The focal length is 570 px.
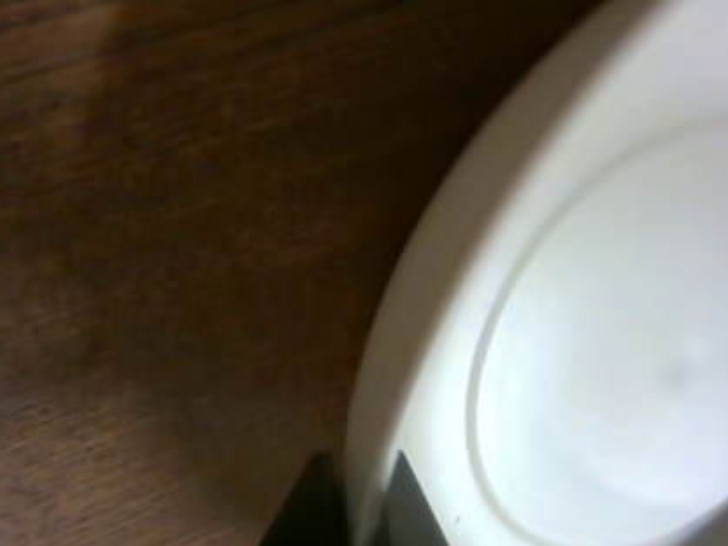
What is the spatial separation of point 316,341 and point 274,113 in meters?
0.043

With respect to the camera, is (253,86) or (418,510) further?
(253,86)

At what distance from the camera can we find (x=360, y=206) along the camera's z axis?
0.105 m

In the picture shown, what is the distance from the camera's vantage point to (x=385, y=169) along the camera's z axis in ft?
0.343

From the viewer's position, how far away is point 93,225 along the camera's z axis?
0.090 m

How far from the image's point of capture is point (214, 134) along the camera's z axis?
0.093m

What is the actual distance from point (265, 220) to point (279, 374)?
3.1 cm

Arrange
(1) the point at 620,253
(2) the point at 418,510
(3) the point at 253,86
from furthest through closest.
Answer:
(1) the point at 620,253
(3) the point at 253,86
(2) the point at 418,510

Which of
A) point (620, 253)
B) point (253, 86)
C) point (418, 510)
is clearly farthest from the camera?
point (620, 253)

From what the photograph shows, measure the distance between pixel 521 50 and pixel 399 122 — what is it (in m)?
0.027

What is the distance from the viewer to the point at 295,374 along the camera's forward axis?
111 millimetres

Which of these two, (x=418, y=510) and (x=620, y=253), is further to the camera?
(x=620, y=253)

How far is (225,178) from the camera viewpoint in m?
0.095

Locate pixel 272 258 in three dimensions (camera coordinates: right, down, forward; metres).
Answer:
(-0.016, -0.003, 0.102)

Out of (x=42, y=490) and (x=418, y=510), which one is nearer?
(x=418, y=510)

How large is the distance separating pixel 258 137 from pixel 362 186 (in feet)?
0.068

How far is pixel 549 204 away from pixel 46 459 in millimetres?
103

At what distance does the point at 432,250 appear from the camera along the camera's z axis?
0.353ft

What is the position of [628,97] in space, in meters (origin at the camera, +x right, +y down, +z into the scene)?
(0.048, -0.032, 0.105)

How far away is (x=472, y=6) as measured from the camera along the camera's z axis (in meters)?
0.101

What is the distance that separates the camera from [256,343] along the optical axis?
0.106 m

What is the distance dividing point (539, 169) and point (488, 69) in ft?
0.068

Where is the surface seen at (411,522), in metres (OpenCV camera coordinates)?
(0.006, 0.030, 0.069)
